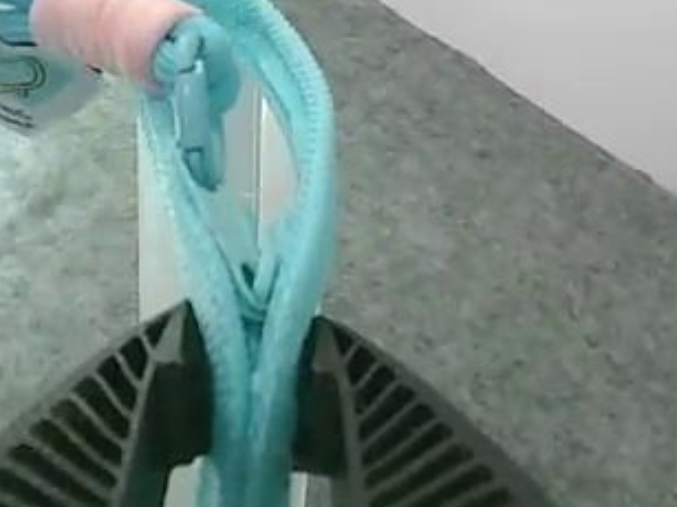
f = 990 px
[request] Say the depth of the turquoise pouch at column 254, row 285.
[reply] 14.0 centimeters.
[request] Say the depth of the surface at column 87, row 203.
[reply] 36.9 centimeters.
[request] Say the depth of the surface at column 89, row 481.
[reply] 9.8 centimeters.
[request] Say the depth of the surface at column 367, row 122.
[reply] 42.3 centimeters.
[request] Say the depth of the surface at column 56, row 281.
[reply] 34.6 centimeters.
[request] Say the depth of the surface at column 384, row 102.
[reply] 43.2 centimeters.
